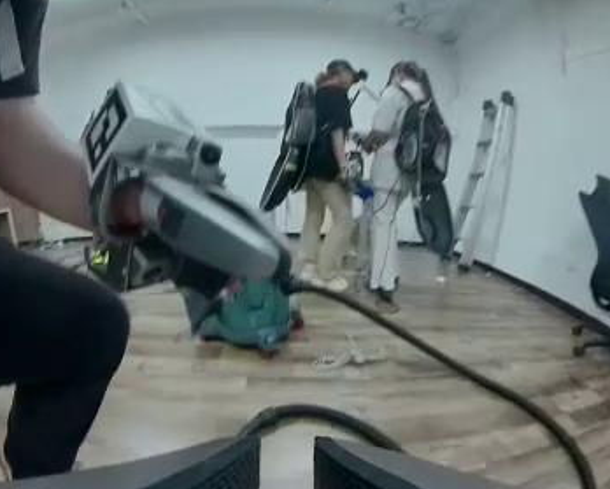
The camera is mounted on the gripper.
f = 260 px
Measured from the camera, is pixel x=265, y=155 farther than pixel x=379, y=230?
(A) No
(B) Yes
(B) Yes
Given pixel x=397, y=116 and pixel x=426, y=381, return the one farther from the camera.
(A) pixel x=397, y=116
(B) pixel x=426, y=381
(A) pixel x=397, y=116
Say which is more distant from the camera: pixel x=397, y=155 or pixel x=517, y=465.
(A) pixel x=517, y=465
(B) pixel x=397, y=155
(B) pixel x=397, y=155
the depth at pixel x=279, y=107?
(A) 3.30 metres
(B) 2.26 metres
(A) 3.30 metres
